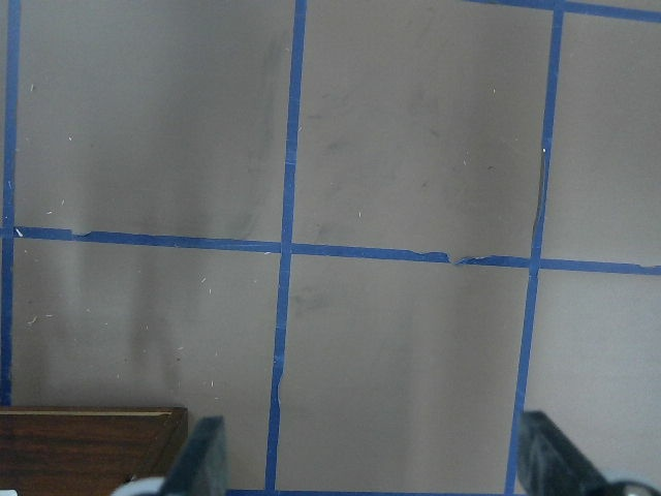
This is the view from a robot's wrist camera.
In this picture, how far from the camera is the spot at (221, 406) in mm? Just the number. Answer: 450
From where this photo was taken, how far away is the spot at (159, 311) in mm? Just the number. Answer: 437
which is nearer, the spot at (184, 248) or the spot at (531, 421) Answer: spot at (531, 421)
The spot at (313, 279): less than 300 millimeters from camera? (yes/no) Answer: No.
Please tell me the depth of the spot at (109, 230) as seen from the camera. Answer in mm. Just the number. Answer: 427
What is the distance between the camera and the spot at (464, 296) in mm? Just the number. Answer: 459
